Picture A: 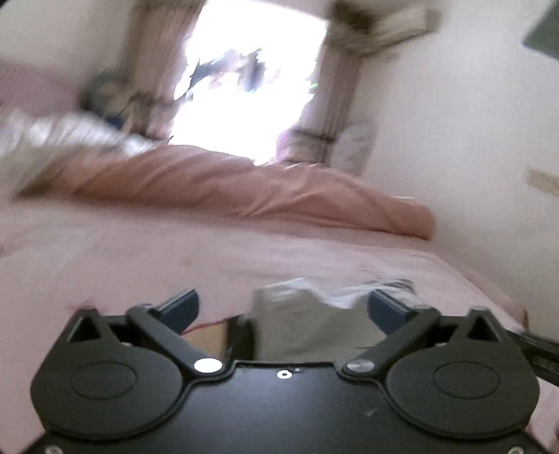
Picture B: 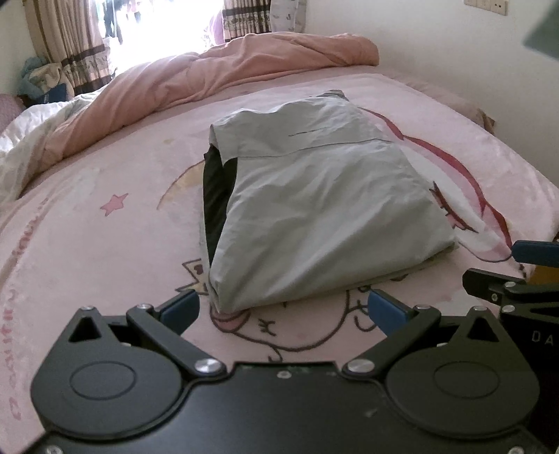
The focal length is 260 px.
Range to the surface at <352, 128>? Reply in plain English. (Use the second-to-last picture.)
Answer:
Depth: 2.40 meters.
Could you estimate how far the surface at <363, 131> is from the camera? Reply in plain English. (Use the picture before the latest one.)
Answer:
2.34 meters or so.
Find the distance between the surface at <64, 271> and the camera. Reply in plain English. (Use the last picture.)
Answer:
Depth: 0.22 meters.
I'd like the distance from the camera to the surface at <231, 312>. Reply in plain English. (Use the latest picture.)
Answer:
0.18 meters.
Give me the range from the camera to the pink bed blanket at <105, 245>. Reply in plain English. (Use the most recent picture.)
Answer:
I'd estimate 0.24 meters.
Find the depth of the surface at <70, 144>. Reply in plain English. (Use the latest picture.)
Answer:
It's roughly 0.55 meters from the lens.
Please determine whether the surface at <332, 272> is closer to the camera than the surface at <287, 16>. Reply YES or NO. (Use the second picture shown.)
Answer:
YES.
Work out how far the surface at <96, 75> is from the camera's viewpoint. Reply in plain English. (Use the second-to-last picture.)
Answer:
It's 1.56 meters away.
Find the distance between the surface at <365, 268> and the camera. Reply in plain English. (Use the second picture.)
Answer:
It's roughly 0.19 meters from the lens.
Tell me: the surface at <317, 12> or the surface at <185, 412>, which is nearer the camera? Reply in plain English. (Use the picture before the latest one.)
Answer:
Going with the surface at <185, 412>.
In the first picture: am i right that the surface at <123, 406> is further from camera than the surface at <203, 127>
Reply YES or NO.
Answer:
NO.
